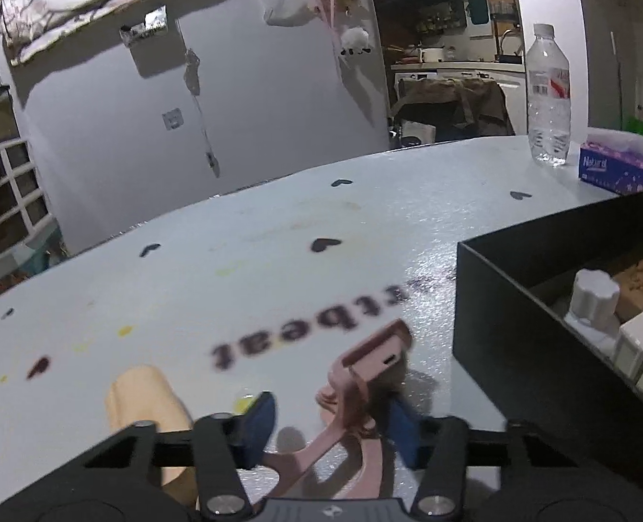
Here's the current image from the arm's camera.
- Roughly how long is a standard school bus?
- About 10 to 12 metres
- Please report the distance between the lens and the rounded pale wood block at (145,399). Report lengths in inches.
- 6.3 inches
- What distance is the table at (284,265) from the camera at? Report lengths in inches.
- 12.0 inches
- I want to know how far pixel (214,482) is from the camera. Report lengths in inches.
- 2.4 inches
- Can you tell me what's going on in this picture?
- A dark gripper with blue pads is over a white table holding a pink clip-like object, a rounded tan object, a black box with white items inside, a bottle and a tissue box, with a kitchen area visible behind.
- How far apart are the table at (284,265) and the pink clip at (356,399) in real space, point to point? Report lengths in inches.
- 7.4 inches
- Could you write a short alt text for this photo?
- A robot gripper reaches toward a pink object on a white table decorated with small dark hearts.
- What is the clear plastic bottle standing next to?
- It is standing next to a purple-blue tissue box on the table.
